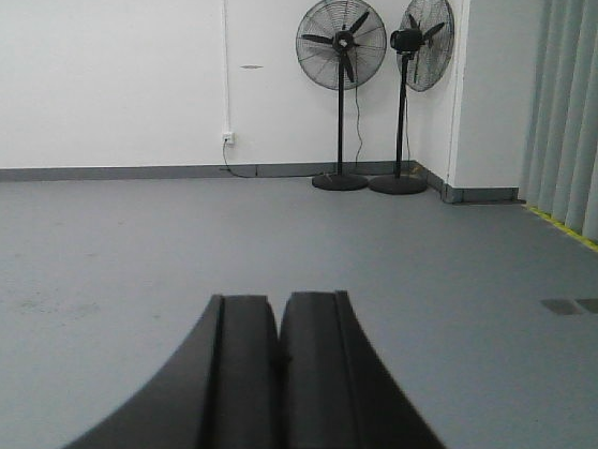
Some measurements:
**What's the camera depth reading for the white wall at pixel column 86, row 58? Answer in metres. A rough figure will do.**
3.6 m.

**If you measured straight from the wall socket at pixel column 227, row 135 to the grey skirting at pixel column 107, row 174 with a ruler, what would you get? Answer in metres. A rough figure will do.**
0.9 m.

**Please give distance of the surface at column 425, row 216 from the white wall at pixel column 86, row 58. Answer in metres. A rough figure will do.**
2.5 m.

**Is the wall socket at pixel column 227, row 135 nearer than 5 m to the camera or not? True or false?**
True.

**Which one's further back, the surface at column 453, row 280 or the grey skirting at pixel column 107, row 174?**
The grey skirting at pixel column 107, row 174.

